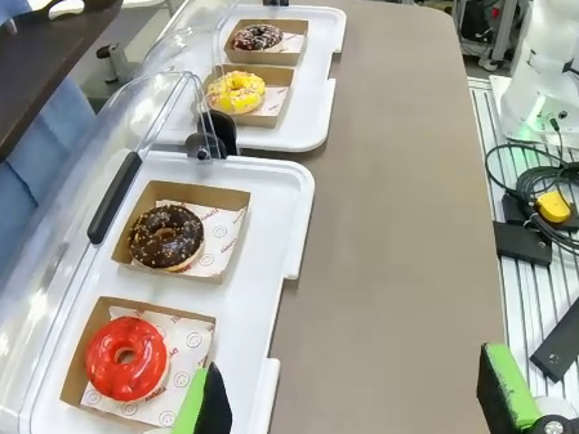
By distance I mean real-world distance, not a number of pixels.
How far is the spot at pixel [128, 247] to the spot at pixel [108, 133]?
160 mm
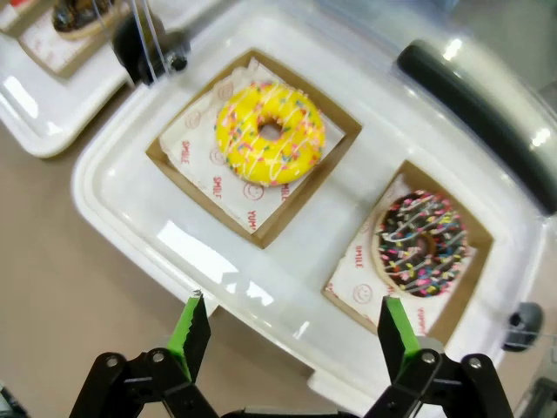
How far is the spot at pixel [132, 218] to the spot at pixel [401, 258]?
232 mm
